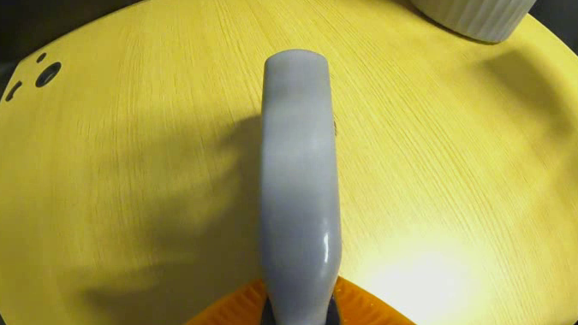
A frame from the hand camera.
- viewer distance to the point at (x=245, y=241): 17.5 centimetres
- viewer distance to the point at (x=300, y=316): 9.2 centimetres
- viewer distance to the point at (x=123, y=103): 22.4 centimetres
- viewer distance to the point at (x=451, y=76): 23.3 centimetres
